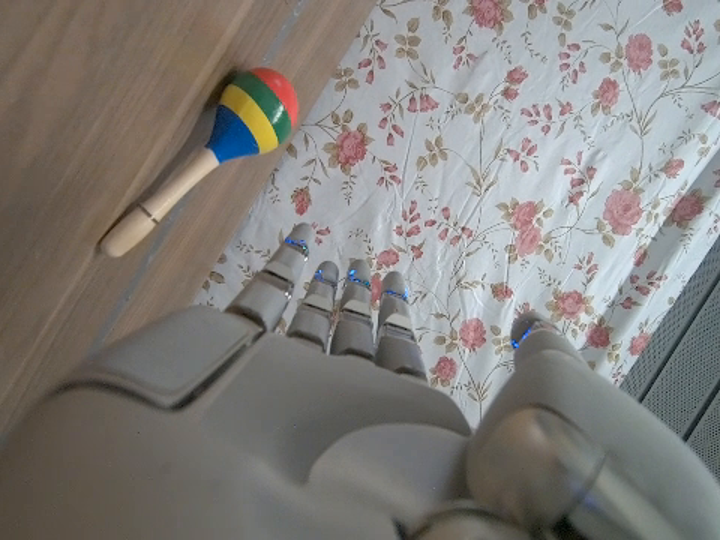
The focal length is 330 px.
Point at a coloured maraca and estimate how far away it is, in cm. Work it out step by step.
Position in the image: (257, 110)
Edges: (113, 255), (287, 81)
Apparent size = √((287 - 113)² + (255 - 81)²) = 246 px
Actual size ≈ 17.9 cm
Distance from the camera = focal length × actual size / apparent size = 330 × 17.9 / 246 = 24.0 cm
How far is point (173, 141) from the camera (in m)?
0.24
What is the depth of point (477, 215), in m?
0.63
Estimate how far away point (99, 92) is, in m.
0.16
